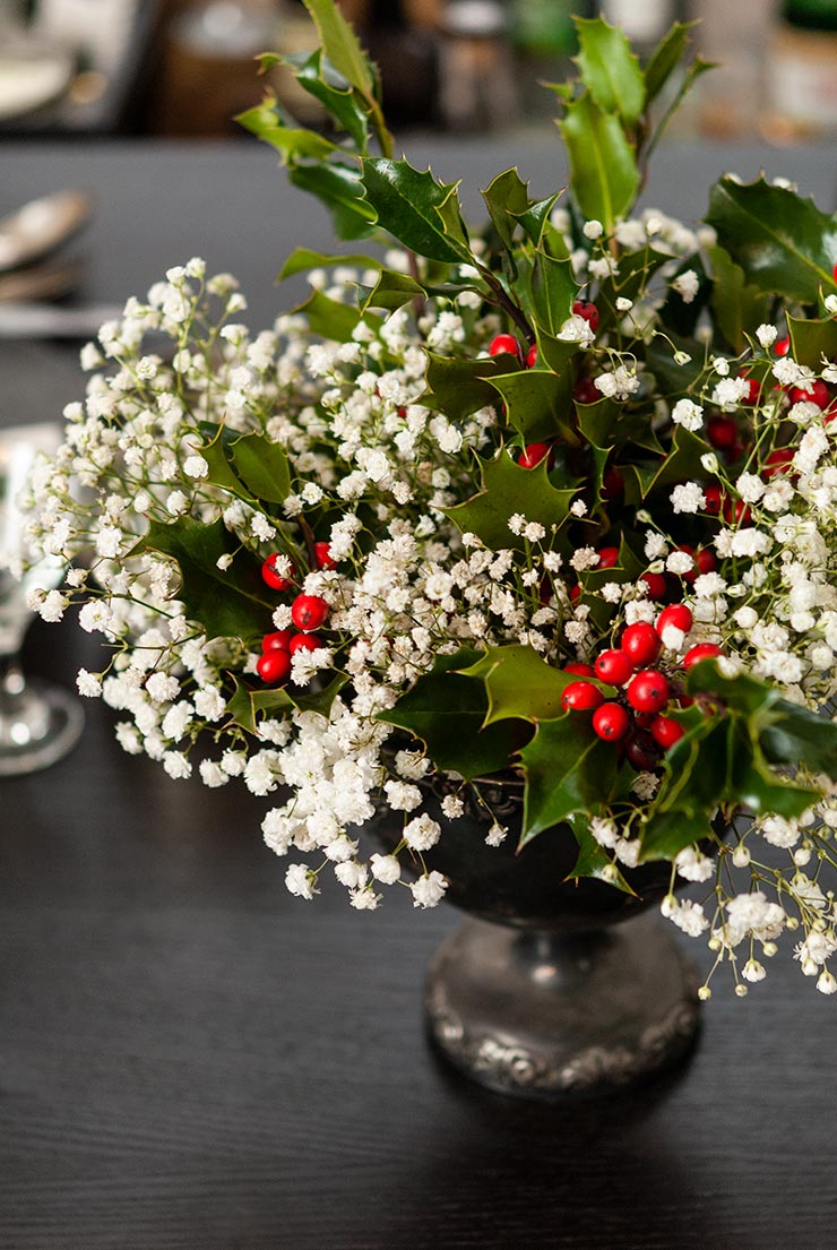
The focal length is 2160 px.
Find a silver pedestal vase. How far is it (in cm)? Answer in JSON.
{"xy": [549, 962], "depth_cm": 76.3}
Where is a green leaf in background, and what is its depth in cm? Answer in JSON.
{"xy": [456, 721], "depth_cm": 61.2}
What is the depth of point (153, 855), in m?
0.863
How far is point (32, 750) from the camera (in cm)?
91.8
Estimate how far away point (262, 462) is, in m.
0.633
